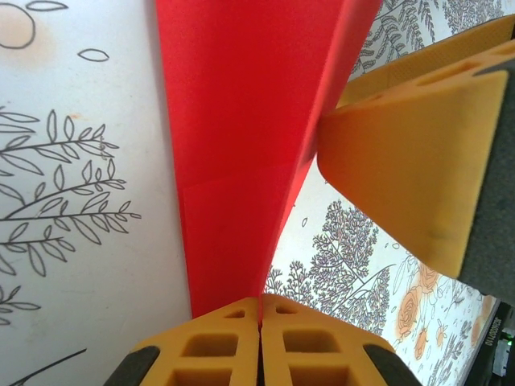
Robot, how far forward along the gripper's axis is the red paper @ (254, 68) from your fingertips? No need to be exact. 1 cm
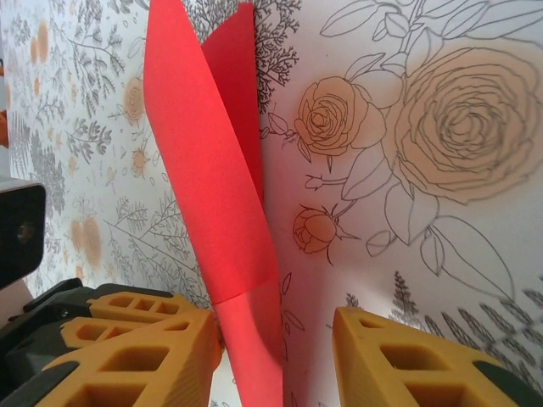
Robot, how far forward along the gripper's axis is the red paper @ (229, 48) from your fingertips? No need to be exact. 8 cm
